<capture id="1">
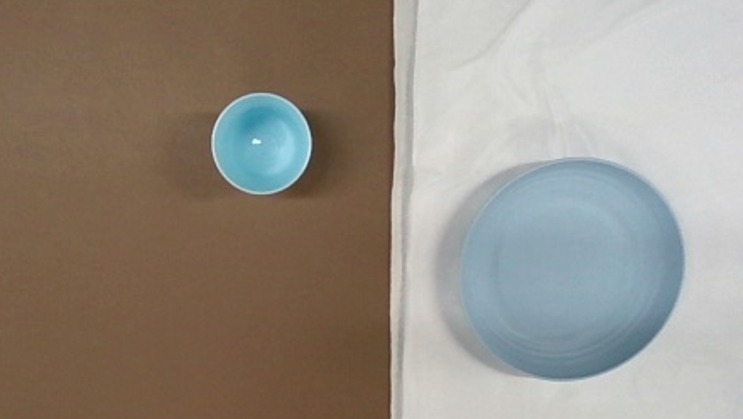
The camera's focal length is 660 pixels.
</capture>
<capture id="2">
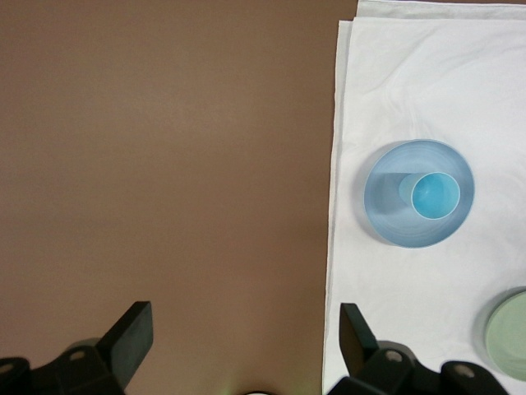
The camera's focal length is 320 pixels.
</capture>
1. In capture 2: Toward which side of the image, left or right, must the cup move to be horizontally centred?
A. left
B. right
A
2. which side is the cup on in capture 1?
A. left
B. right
A
